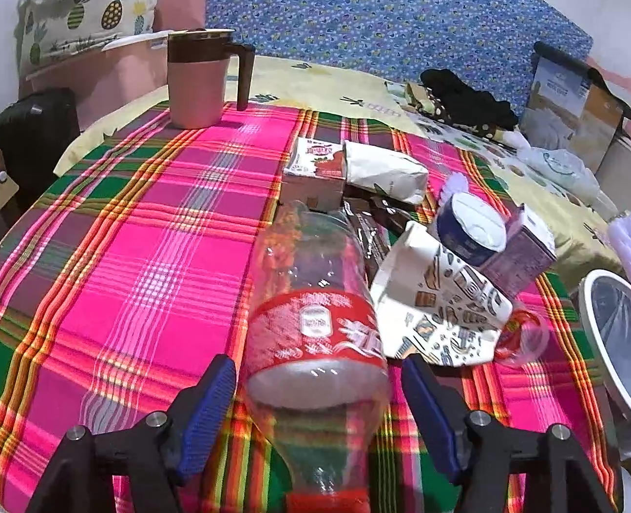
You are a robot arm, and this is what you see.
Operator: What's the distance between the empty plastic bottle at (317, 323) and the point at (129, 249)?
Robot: About 160 mm
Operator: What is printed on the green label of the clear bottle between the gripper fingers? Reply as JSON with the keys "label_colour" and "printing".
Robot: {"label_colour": "red, not green", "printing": "white markings"}
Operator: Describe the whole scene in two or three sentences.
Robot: A clear plastic bottle with a red label lies between two dark gripper fingers, over a surface covered with a brightly coloured cloth. Behind it are small boxes, crumpled paper packaging and a tub with a white lid, with a pink and brown jug standing farther back on the left. A bed with a pale patterned cover and a blue patterned backdrop fill the background.
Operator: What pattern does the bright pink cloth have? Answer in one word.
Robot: Plaid
